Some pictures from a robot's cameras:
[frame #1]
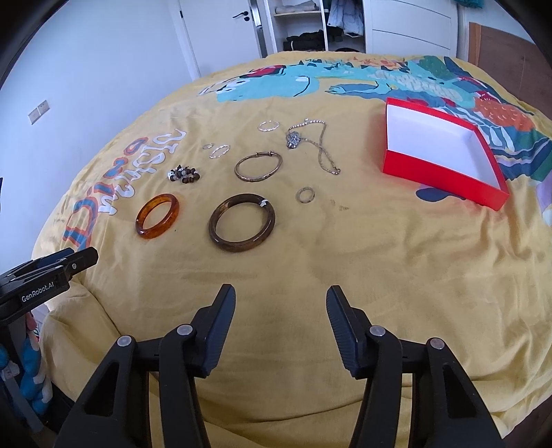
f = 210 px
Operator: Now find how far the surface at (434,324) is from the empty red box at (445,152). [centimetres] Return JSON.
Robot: {"answer_cm": 29.3}
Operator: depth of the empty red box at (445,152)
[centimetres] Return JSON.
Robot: {"answer_cm": 26.3}
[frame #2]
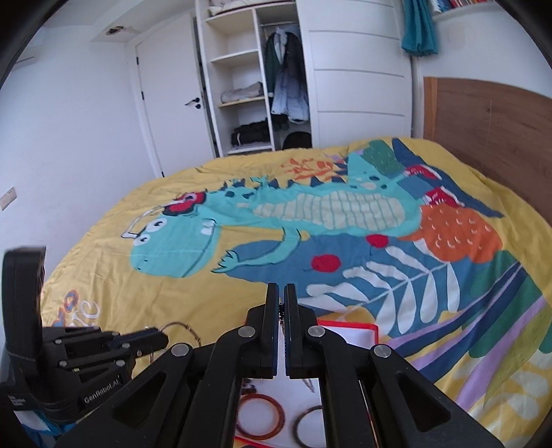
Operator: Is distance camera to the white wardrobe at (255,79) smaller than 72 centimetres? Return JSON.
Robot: {"answer": false}
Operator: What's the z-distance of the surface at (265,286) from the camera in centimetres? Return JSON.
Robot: {"answer_cm": 40.6}
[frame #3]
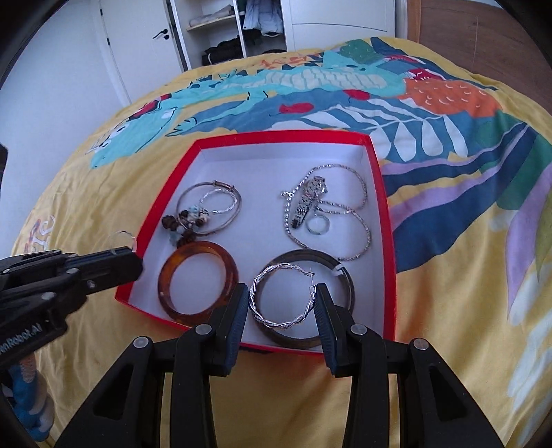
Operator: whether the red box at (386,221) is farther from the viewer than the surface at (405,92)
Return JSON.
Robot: {"answer": false}
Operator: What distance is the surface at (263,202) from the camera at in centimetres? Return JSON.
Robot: {"answer_cm": 20.6}
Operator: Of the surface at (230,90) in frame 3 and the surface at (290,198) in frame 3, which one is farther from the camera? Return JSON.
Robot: {"answer": "surface at (230,90) in frame 3"}
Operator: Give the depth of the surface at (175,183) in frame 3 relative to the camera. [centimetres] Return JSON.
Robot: {"answer_cm": 20.6}
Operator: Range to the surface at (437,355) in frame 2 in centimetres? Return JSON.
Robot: {"answer_cm": 22.1}
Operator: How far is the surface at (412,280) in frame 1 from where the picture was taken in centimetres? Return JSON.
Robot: {"answer_cm": 16.5}
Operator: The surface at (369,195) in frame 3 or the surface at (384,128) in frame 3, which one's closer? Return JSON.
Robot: {"answer": "surface at (369,195) in frame 3"}
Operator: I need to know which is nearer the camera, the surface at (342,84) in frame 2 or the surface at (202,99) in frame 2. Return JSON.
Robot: {"answer": "surface at (342,84) in frame 2"}
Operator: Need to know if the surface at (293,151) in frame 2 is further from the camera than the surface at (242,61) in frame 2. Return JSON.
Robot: {"answer": false}
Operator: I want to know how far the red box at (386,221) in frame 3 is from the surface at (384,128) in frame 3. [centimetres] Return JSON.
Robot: {"answer_cm": 20.1}
